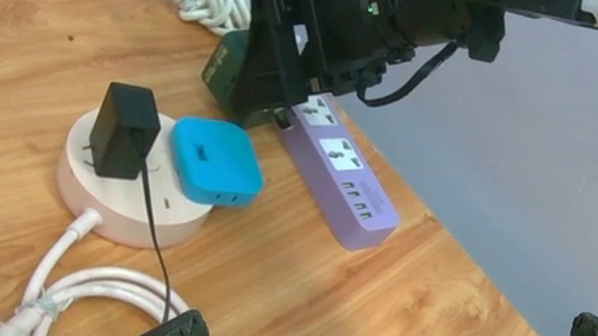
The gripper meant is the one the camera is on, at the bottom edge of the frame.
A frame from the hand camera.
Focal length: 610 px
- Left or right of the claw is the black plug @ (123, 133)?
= left
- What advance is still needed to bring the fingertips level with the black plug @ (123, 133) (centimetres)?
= 19.1
